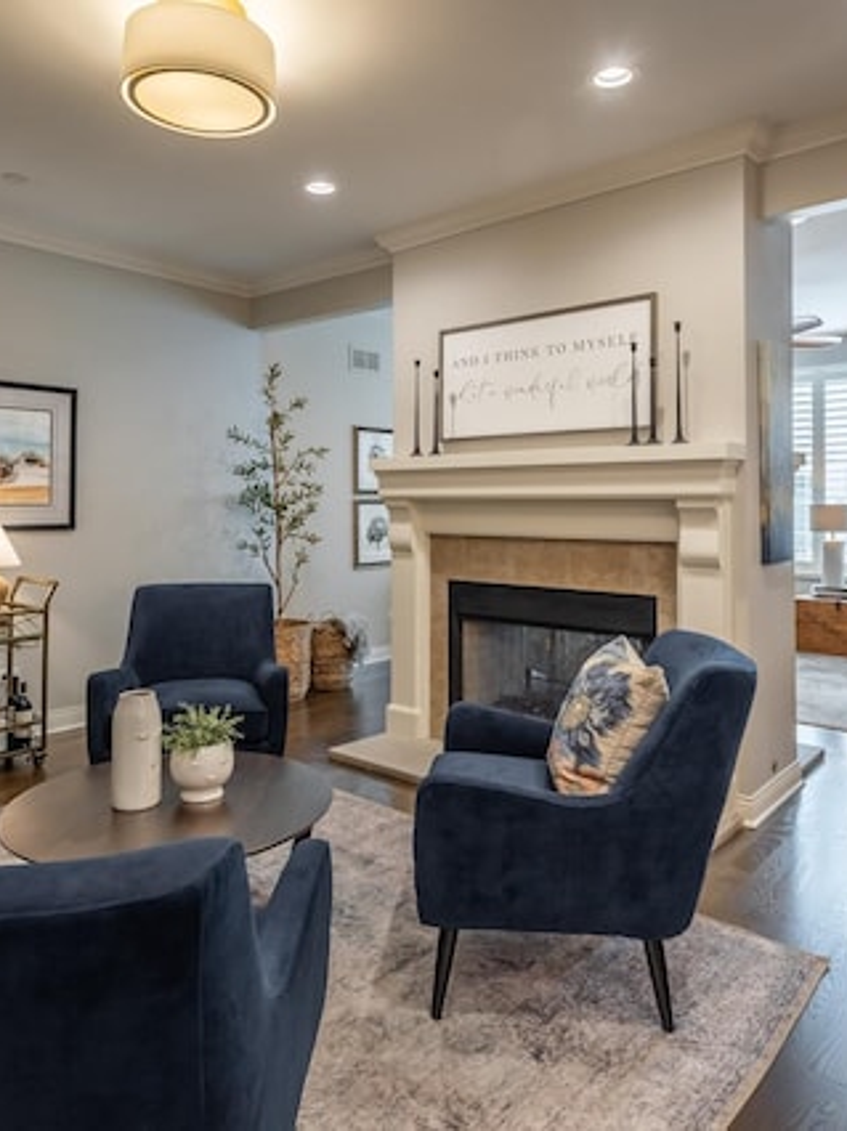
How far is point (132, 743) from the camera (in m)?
2.355
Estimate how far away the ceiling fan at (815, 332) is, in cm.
556.2
